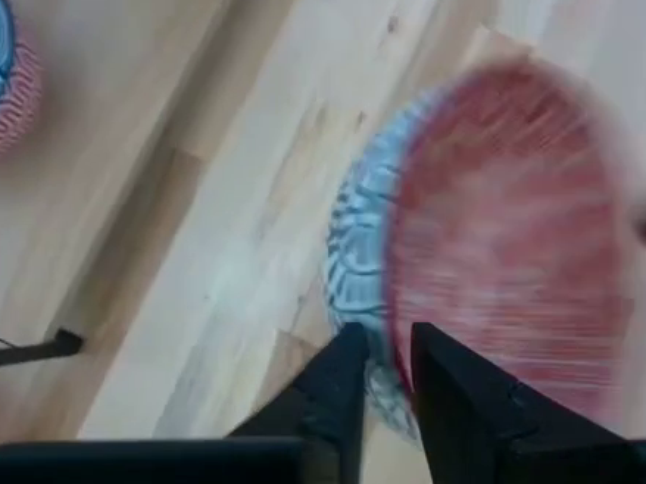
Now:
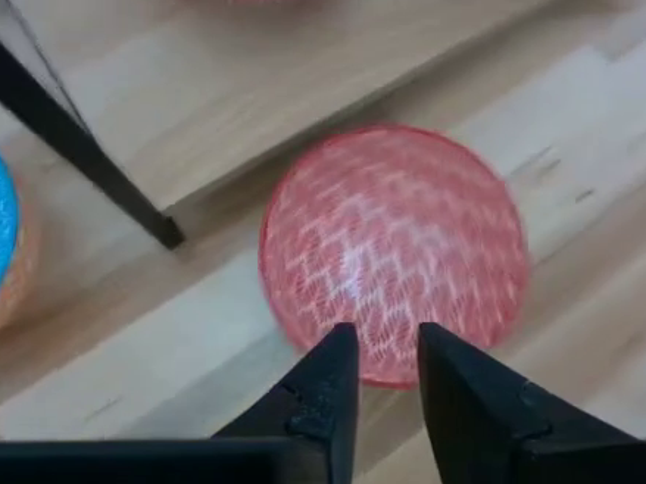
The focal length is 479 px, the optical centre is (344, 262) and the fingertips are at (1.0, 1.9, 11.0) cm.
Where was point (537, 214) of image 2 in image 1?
[332, 158]
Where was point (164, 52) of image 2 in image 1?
out of view
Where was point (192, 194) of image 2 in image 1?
[61, 305]
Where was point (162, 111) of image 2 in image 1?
out of view
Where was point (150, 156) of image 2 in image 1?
[10, 310]
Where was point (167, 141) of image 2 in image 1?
[15, 289]
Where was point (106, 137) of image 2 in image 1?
out of view
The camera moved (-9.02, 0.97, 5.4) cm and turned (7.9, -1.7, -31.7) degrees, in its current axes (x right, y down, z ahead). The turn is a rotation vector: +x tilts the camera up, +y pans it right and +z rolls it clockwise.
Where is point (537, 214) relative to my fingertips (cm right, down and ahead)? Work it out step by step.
In image 1: (332, 158)
Lens distortion: small
With the camera's turn undone = (332, 158) rotated by (-7.9, 1.7, 31.7) degrees = (383, 235)
Shift in x = 383 - 537 = -154 px
Pixels from centre = 383 - 344 = 39 px
Depth = (focal length × move right - pixels from centre × move ahead) / shift = (479 × (-9.02) - 39 × 5.4) / (-154) = (-4320.58 - 210.6) / (-154) = -4531.18 / (-154) = 29.4 cm
Right of the camera = (x - centre x) × depth / focal length = (537 - 344) × 29.4 / 479 = 11.8 cm
Down from the camera = (y - centre y) × depth / focal length = (214 - 262) × 29.4 / 479 = -2.9 cm
Offset = (right, down, depth) - fingertips = (11.8, -2.9, 29.4) - (1.0, 1.9, 11.0) = (10.8, -4.8, 18.4) cm
Between the fingers? no
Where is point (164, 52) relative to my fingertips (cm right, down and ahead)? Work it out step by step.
In image 1: out of view, so can't triangulate
Depth by eye ≈ 24.1 cm
Right of the camera ≈ -9.2 cm
Down from the camera ≈ -10.7 cm
Offset = (right, down, depth) - fingertips = (-9.2, -10.7, 24.1) - (1.0, 1.9, 11.0) = (-10.2, -12.6, 13.1) cm
Between the fingers? no
